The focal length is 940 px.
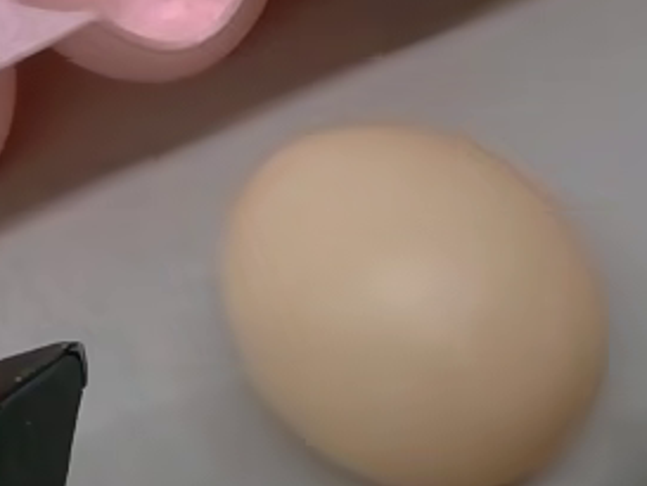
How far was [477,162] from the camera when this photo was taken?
0.106 meters

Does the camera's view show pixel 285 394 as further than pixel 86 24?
No

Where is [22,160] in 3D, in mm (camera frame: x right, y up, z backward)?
(-49, 13, -154)

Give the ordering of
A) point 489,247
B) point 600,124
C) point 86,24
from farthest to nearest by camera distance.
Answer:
point 600,124, point 86,24, point 489,247

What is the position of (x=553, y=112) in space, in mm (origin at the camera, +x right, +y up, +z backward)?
(35, 20, -145)

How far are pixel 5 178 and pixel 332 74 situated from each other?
0.056 metres

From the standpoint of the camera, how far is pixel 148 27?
150mm

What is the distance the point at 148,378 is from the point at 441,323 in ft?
0.166

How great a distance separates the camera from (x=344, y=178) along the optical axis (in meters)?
0.101

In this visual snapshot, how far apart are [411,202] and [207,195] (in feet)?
0.176

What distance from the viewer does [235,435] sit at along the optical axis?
11.9 centimetres

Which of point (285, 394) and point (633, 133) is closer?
point (285, 394)

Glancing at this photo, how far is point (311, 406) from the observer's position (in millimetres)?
98

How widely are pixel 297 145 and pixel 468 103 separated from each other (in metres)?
0.049

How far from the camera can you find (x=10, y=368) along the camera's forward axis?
0.089m

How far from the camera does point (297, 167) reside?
0.342 ft

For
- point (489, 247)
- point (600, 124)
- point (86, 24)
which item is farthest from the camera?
point (600, 124)

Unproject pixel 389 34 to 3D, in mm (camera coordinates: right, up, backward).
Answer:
(11, 35, -160)

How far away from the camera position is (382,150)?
4.10 inches

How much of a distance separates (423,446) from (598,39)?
0.086 meters

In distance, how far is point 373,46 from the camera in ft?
0.522

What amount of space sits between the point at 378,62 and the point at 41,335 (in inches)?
2.73

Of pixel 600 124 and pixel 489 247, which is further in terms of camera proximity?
pixel 600 124
